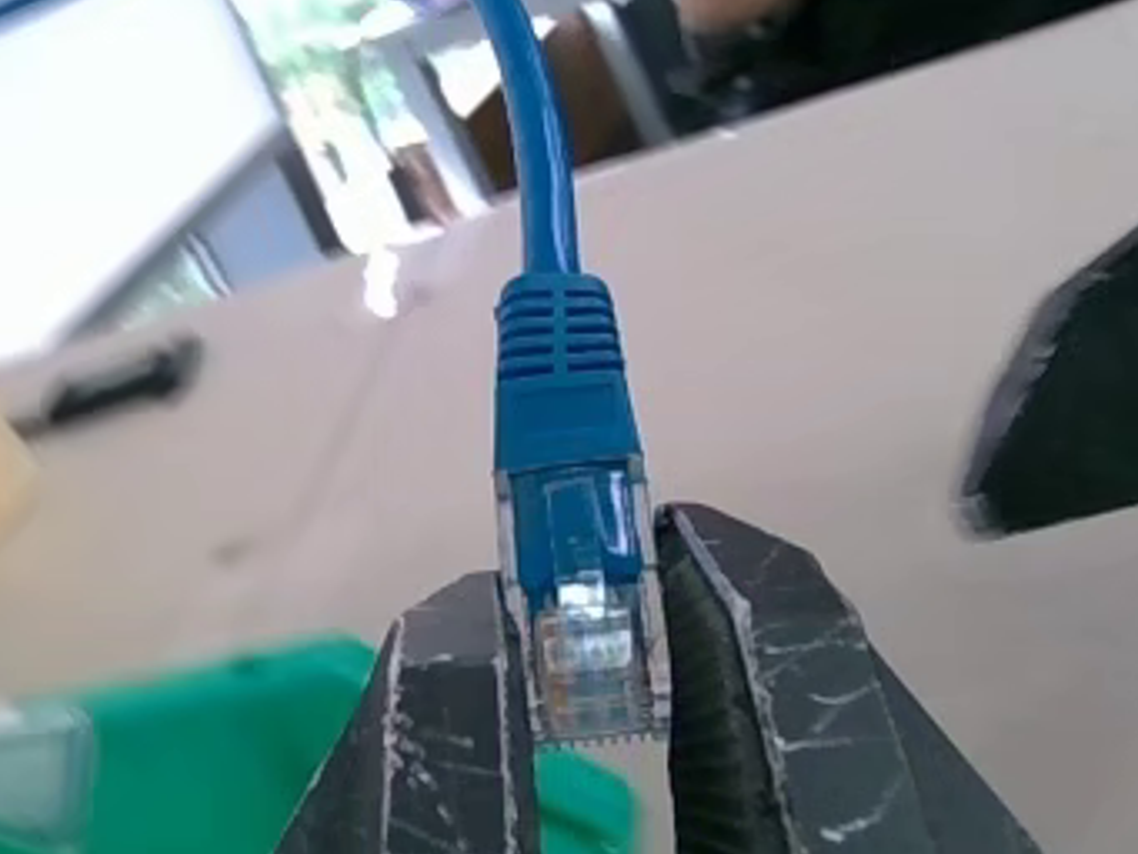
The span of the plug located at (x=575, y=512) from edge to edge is 1.1 centimetres.
